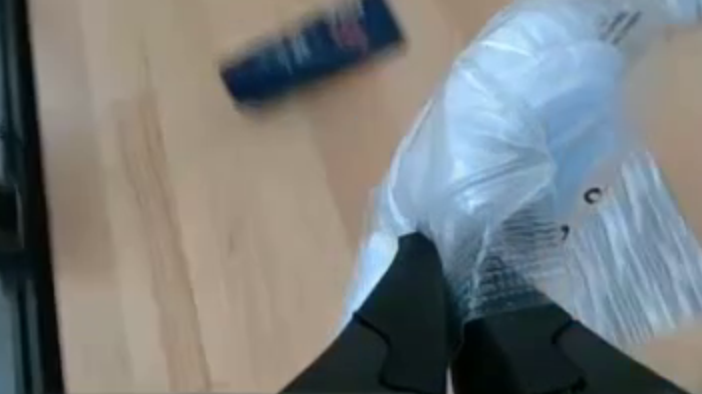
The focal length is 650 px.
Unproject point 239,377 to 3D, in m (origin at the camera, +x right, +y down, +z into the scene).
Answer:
(-0.057, 0.092, 0.343)

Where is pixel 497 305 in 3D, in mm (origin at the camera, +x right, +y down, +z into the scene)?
(18, 13, 79)

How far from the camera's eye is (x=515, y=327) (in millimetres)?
74

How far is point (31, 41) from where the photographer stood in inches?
19.17

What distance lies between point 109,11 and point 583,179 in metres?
0.428

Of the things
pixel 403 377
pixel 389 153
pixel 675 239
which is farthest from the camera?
pixel 389 153

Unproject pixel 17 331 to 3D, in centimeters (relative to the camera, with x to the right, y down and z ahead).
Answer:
(-20.1, 8.0, 40.8)

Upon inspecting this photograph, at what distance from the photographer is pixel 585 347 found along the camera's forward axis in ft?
0.224

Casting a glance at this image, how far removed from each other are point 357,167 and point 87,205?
7.22 inches

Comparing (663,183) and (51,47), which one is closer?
(663,183)

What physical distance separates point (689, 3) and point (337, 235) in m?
0.210

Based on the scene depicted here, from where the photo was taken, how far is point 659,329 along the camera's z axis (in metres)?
0.271

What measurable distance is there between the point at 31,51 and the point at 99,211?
0.163 meters

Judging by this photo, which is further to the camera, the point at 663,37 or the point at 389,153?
the point at 389,153

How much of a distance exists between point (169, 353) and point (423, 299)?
31.0cm

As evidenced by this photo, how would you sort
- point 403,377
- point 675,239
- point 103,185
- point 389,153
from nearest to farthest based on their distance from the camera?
point 403,377 < point 675,239 < point 389,153 < point 103,185

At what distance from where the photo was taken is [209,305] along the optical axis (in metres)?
0.362

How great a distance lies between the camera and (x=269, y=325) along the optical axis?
13.55 inches

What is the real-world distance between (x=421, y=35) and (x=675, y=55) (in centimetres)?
13.2

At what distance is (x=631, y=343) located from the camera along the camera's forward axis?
274mm

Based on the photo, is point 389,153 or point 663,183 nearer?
point 663,183

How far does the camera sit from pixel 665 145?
0.290 meters

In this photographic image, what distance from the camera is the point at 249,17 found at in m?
0.409
